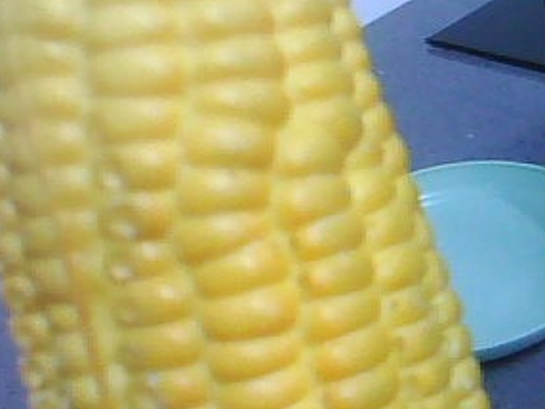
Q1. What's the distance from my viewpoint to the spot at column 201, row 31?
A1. about 8.2 cm

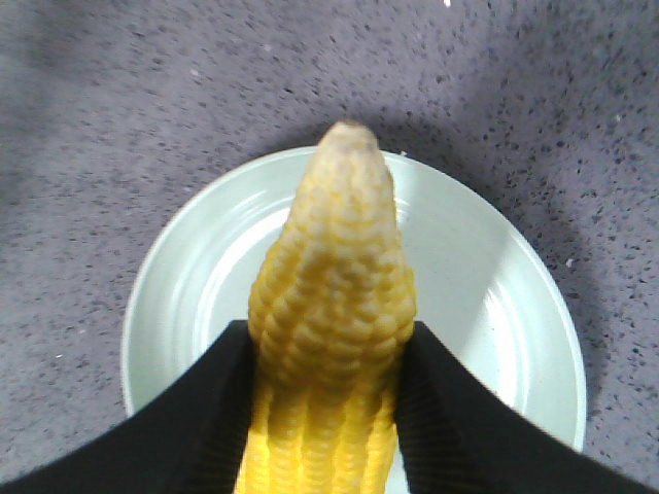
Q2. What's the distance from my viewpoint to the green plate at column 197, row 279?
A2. about 24.1 cm

